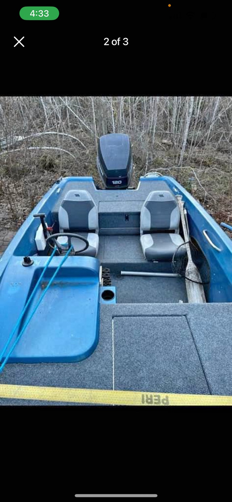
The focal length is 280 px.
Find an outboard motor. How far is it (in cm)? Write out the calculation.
Pixel: (115, 160)
Opposite edges: (113, 134), (117, 188)
Apparent span = √((117 - 113)² + (188 - 134)²) = 54 px
Actual span ≈ 66.4 cm
Distance from the camera = focal length × actual span / apparent span = 280 × 66.4 / 54 = 344.3 cm
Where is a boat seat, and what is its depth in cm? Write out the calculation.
Pixel: (160, 226)
Opposite edges: (159, 261), (160, 191)
Apparent span = √((160 - 159)² + (261 - 191)²) = 70 px
Actual span ≈ 71.1 cm
Distance from the camera = focal length × actual span / apparent span = 280 × 71.1 / 70 = 284.4 cm
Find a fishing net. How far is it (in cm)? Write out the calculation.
Pixel: (186, 266)
Opposite edges: (178, 247), (207, 283)
Apparent span = √((207 - 178)² + (283 - 247)²) = 46 px
Actual span ≈ 44.5 cm
Distance from the camera = focal length × actual span / apparent span = 280 × 44.5 / 46 = 270.9 cm
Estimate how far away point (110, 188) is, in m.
3.488
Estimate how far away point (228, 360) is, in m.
1.359
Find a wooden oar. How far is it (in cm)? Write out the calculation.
Pixel: (191, 266)
Opposite edges: (179, 195), (197, 302)
Apparent span = √((197 - 179)² + (302 - 195)²) = 109 px
Actual span ≈ 95.1 cm
Distance from the camera = focal length × actual span / apparent span = 280 × 95.1 / 109 = 244.3 cm
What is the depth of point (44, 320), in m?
1.473
